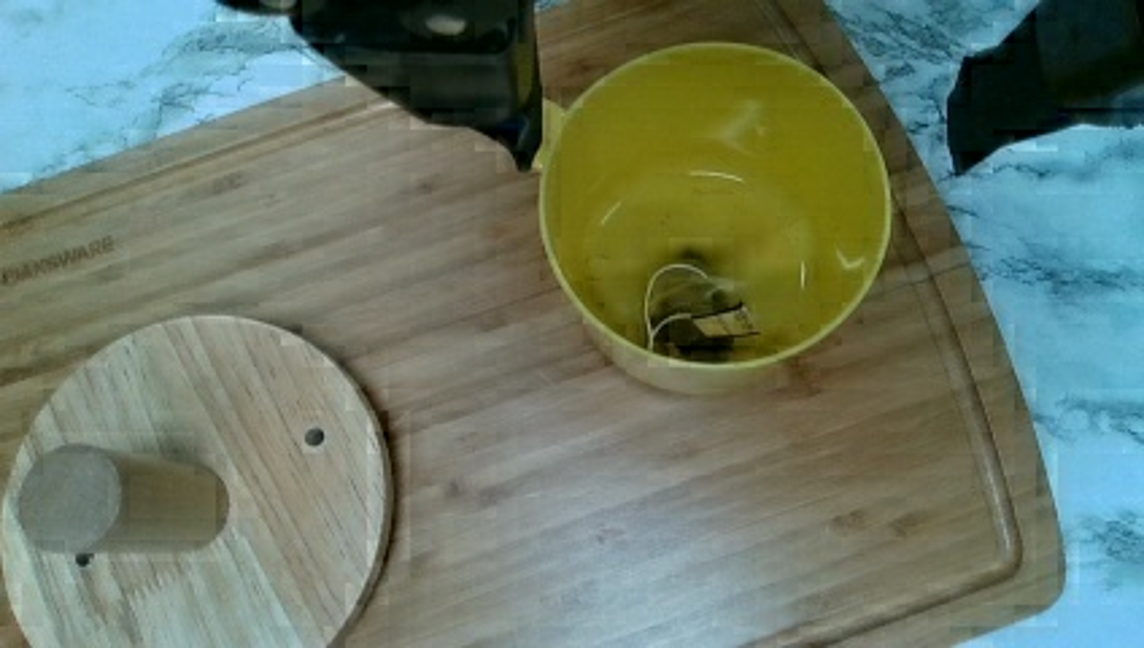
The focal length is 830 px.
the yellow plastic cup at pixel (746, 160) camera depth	0.31 m
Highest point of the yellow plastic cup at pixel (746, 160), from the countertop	0.10 m
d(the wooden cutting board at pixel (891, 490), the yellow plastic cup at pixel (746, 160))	0.13 m
